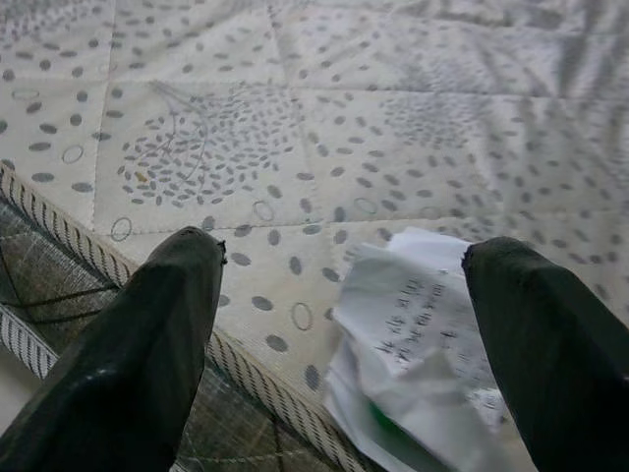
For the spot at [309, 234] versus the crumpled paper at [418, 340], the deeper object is the spot at [309, 234].
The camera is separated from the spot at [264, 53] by 25.2 cm.
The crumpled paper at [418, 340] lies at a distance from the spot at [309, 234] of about 6.8 cm.
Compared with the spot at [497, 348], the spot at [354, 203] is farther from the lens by 10.9 cm.
